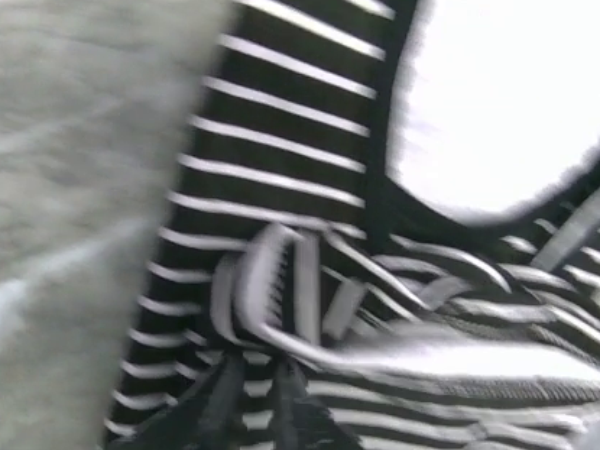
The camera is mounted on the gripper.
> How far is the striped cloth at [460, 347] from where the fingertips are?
0.069 metres
